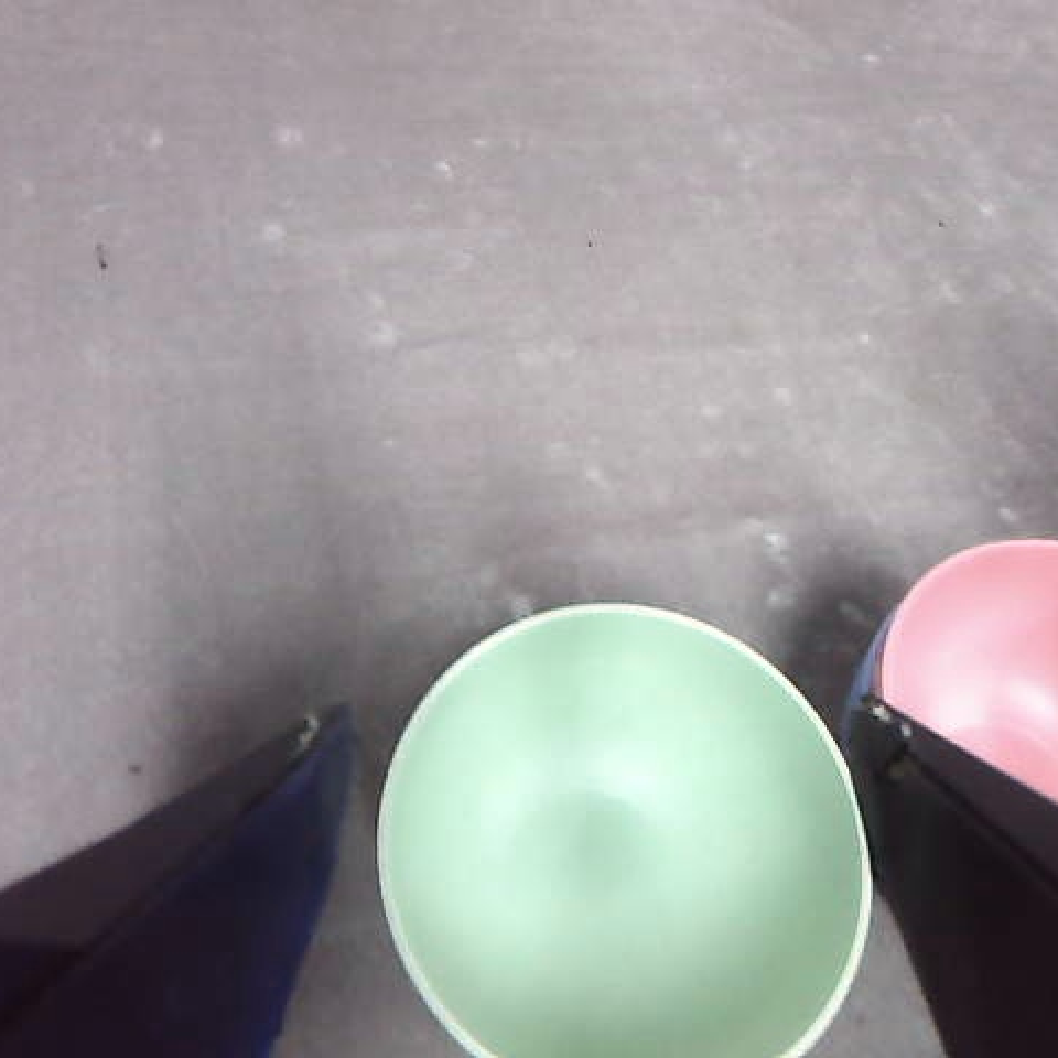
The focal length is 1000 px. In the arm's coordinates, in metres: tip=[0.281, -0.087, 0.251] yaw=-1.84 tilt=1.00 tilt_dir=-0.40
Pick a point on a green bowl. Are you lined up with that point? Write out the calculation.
Green bowl: pixel (627, 871)
Spot straight below the gripper: (479, 1008)
Offset right in the image ≈ 0.054 m
Offset up in the image ≈ 0.056 m
Image right, in the arm's axes = (cos(yaw), sin(yaw)) = (cos(-1.84), sin(-1.84)) = (-0.266, -0.964)
Image up, in the arm's axes = (-sin(yaw), cos(yaw)) = (0.964, -0.266)
Move = offset right × image right + offset up × image up = 0.054 × (-0.266, -0.964) + 0.056 × (0.964, -0.266) = (0.040, -0.067) m
Target = tip + move = (0.281, -0.087) + (0.040, -0.067) = (0.321, -0.154) m
Length of the move = √(0.040² + (-0.067)²) = 0.078 m
Lined up (within 0.02 m)? 0.078 ≥ 0.02, so no
